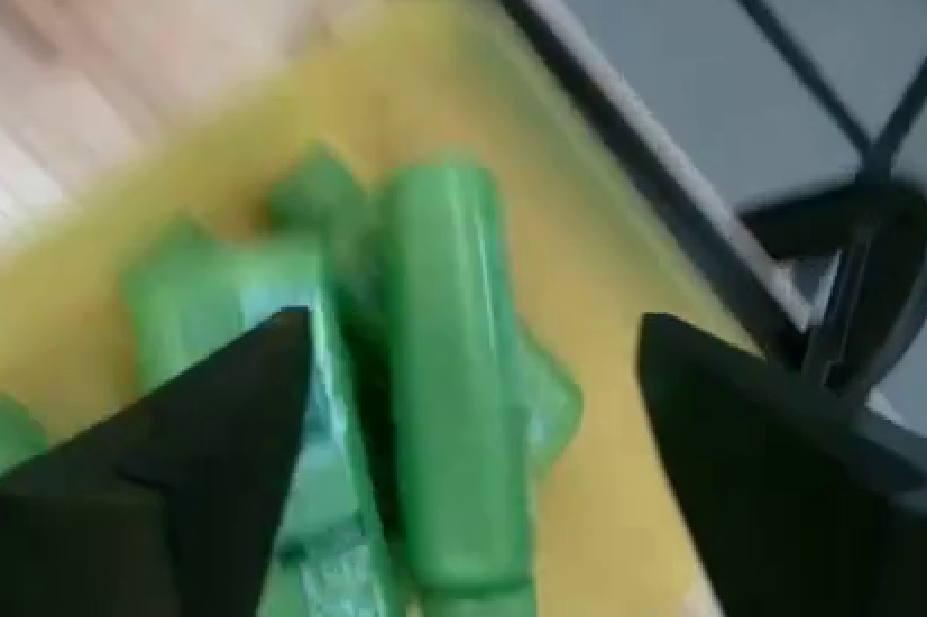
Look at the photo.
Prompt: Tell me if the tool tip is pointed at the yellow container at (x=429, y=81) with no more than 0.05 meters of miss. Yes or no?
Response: yes

